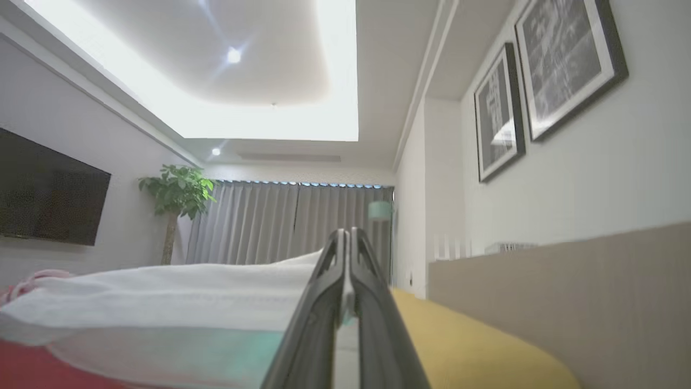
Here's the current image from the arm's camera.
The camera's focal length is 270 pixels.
1. what depth is the beige headboard at (567, 291) at
A rough figure will do.
The camera is 2ft from the beige headboard at (567, 291).
2. Are the camera and the yellow cushion at (459, 346) separated by more than 3ft?
No.
3. From where the camera is, is the spot at (293, 237) the more distant one compared to the spot at (64, 16)?
Yes.
4. Do you think the spot at (437, 35) or the spot at (224, 71) is closer to the camera?
Looks like the spot at (437, 35).
5. How far is the spot at (313, 195) from me, looking through this camera? A rough figure will do.
Close to 13ft.
